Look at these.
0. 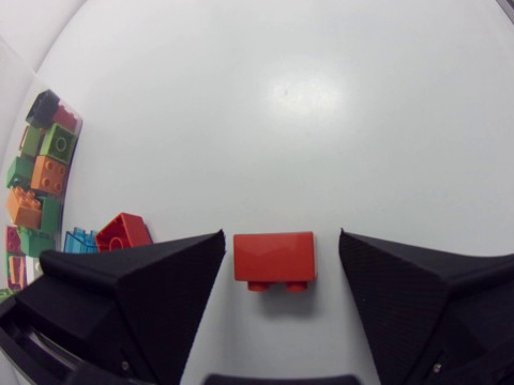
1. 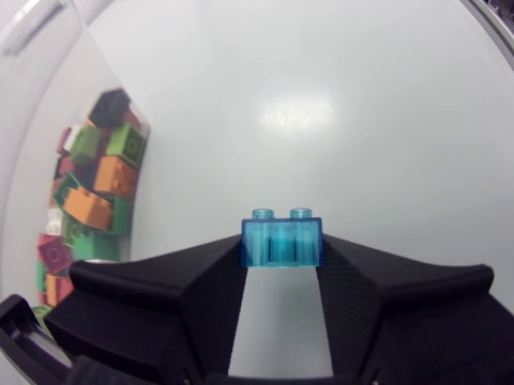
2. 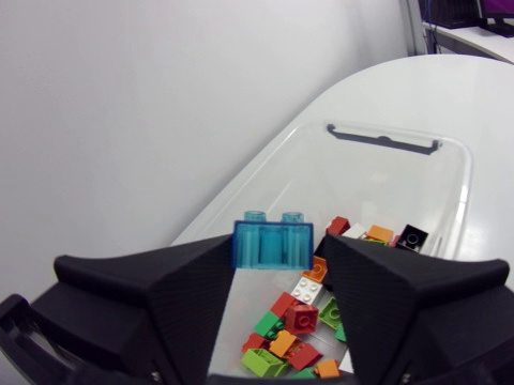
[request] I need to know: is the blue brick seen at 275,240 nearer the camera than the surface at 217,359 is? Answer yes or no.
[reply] Yes
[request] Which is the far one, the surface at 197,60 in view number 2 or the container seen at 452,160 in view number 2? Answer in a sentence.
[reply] Of the surface at 197,60 in view number 2 and the container seen at 452,160 in view number 2, the one sitting further away is the surface at 197,60 in view number 2.
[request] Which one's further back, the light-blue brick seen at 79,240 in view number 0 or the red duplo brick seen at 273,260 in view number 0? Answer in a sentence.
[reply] Comparing the light-blue brick seen at 79,240 in view number 0 with the red duplo brick seen at 273,260 in view number 0, the object at greater depth is the light-blue brick.
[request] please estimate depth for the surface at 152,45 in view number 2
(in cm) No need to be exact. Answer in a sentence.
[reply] The image puts the surface at 152,45 in view number 2 at a depth of 35 cm.
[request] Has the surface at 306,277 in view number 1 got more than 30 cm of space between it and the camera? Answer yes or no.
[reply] No
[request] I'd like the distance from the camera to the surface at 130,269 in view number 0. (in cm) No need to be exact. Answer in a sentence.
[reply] The camera sees the surface at 130,269 in view number 0 at a depth of 5 cm.
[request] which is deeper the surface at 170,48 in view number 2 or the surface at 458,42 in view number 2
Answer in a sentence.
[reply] Of the surface at 170,48 in view number 2 and the surface at 458,42 in view number 2, the more distant from the viewpoint is the surface at 458,42 in view number 2.
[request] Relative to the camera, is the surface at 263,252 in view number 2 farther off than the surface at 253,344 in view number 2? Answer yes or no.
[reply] No
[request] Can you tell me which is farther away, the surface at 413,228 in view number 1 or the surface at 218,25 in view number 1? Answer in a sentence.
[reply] Ranking the surface at 413,228 in view number 1 and the surface at 218,25 in view number 1 by depth, the farther comes out as the surface at 218,25 in view number 1.
